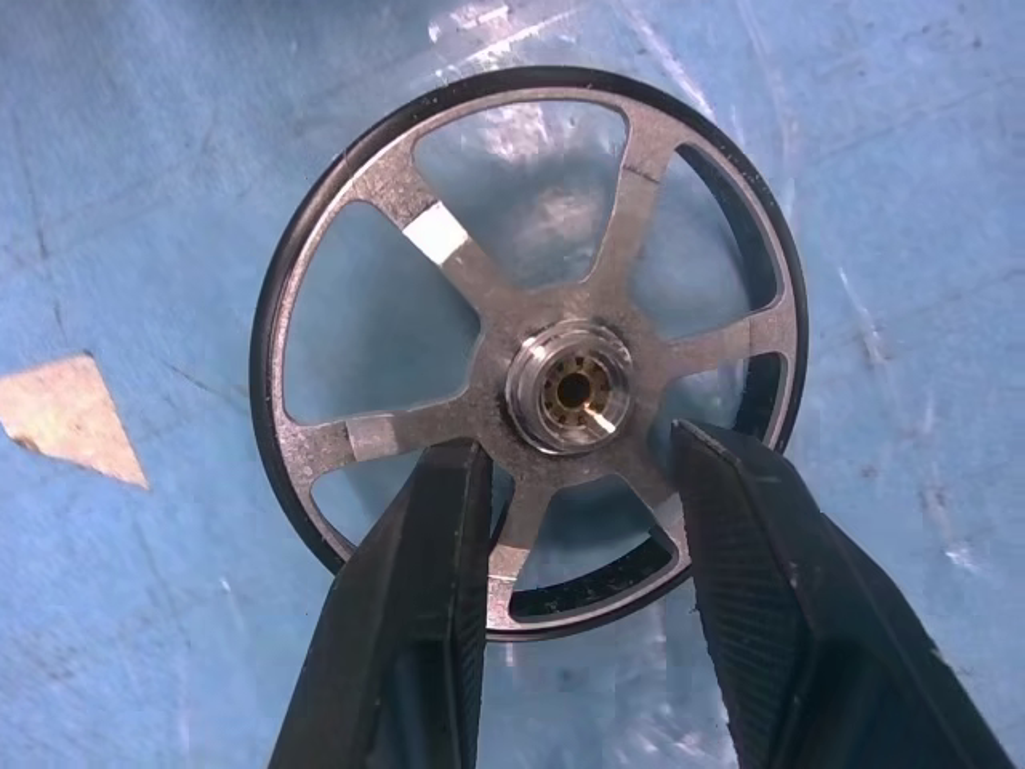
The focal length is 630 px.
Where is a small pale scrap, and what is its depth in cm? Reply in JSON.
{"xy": [58, 412], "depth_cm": 12.8}
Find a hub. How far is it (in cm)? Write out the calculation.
Position in the image: (567, 385)
Opposite edges: (568, 321), (568, 454)
Apparent size = 454 - 321 = 133 px
Actual size ≈ 1.9 cm
Depth = focal length * actual size / apparent size = 630 * 1.9 / 133 = 9.0 cm
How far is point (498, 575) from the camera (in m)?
0.095
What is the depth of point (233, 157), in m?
0.117
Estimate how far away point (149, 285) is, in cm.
12.2
